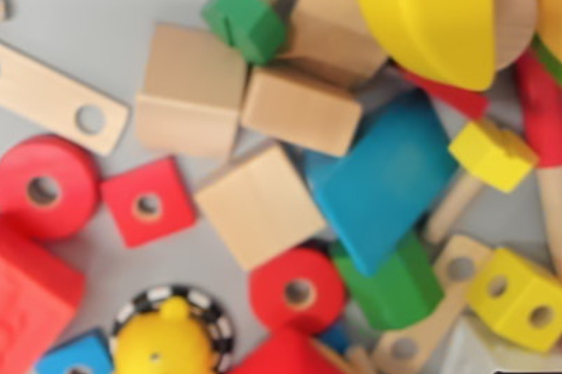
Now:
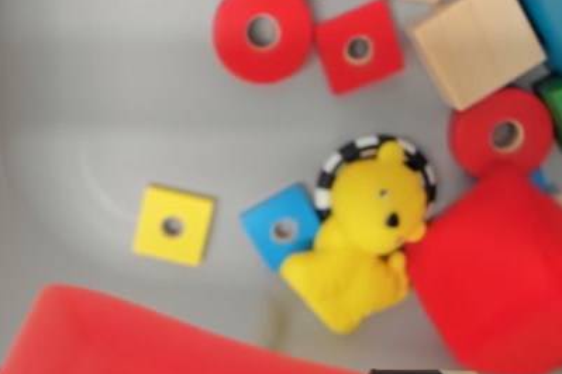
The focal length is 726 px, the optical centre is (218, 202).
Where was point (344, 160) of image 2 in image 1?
[136, 312]
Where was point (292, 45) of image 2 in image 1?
[76, 203]
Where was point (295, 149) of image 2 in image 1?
[92, 296]
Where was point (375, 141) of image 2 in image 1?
[167, 294]
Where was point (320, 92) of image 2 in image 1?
[112, 243]
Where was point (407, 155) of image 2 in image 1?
[199, 309]
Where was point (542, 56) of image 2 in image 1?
[322, 224]
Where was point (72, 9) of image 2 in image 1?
out of view
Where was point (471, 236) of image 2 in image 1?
out of view
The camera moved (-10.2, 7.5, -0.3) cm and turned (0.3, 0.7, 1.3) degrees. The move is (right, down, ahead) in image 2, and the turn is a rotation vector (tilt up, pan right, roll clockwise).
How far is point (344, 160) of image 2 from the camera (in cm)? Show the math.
In image 1: (136, 312)
Lens distortion: small
With the camera's turn undone = (136, 312) rotated by (-0.3, -0.7, -1.3) degrees = (130, 318)
Shift in x = 130 − 344 = -214 px
Pixels from centre = 130 − 218 = -88 px
Depth = (focal length × move right − pixels from centre × move ahead) ÷ shift = (726 × (-10.2) − (-88) × (-0.3)) ÷ (-214) = (-7405.2 − 26.4) ÷ (-214) = -7431.6 ÷ (-214) = 34.7 cm
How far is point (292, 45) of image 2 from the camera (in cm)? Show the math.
In image 1: (76, 203)
Lens distortion: small
With the camera's turn undone = (76, 203) rotated by (-0.3, -0.7, -1.3) degrees = (67, 210)
Shift in x = 67 − 292 = -225 px
Pixels from centre = 67 − 218 = -151 px
Depth = (focal length × move right − pixels from centre × move ahead) ÷ shift = (726 × (-10.2) − (-151) × (-0.3)) ÷ (-225) = (-7405.2 − 45.3) ÷ (-225) = -7450.5 ÷ (-225) = 33.1 cm
